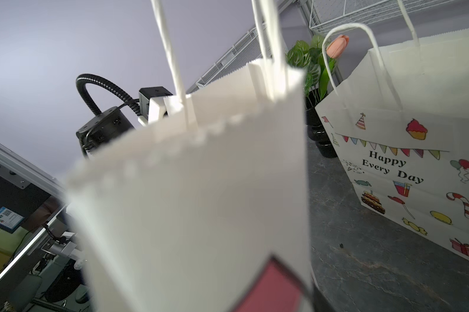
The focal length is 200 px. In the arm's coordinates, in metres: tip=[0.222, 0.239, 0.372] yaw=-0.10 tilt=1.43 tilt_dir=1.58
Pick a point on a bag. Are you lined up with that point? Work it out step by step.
Bag: at (419, 120)
Spot straight below the gripper: (238, 284)
Offset right in the image ≈ 0.161 m
Offset up in the image ≈ 0.156 m
Image right, in the arm's axes = (cos(yaw), sin(yaw)) = (cos(-0.10), sin(-0.10)) = (0.995, -0.100)
Image up, in the arm's axes = (-sin(yaw), cos(yaw)) = (0.100, 0.995)
Move = offset right · image right + offset up · image up = 0.161 · (0.995, -0.100) + 0.156 · (0.100, 0.995) = (0.176, 0.139) m
Target = tip + move = (0.222, 0.239) + (0.176, 0.139) = (0.398, 0.378) m
Distance to move = √(0.176² + 0.139²) = 0.224 m
Lined up (within 0.02 m)? 0.224 ≥ 0.02, so no
